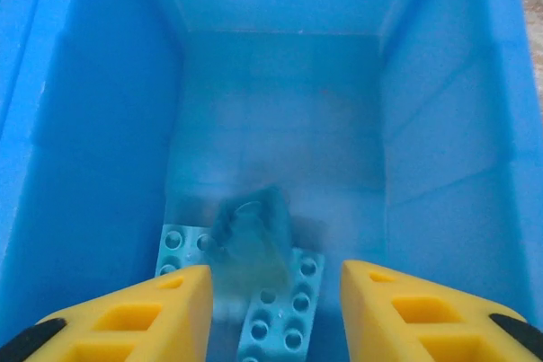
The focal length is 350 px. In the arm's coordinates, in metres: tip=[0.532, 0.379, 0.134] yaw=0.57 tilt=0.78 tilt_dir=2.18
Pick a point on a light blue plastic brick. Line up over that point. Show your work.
Light blue plastic brick: pixel (281, 313)
Where the gripper would land: (282, 275)
Offset right in the picture ≈ -0.001 m
Offset up in the picture ≈ -0.017 m
Picture right, in the arm's axes = (cos(yaw), sin(yaw)) = (cos(0.57), sin(0.57)) = (0.842, 0.540)
Picture up, in the arm's axes = (-sin(yaw), cos(yaw)) = (-0.540, 0.842)
Move = offset right · picture right + offset up · picture up = -0.001 · (0.842, 0.540) + (-0.017) · (-0.540, 0.842) = (0.008, -0.015) m
Goal = tip + move = (0.532, 0.379) + (0.008, -0.015) = (0.540, 0.364) m
Distance to move = √(0.008² + (-0.015)²) = 0.017 m
Lined up before moving (within 0.02 m)? 0.017 < 0.02, so yes
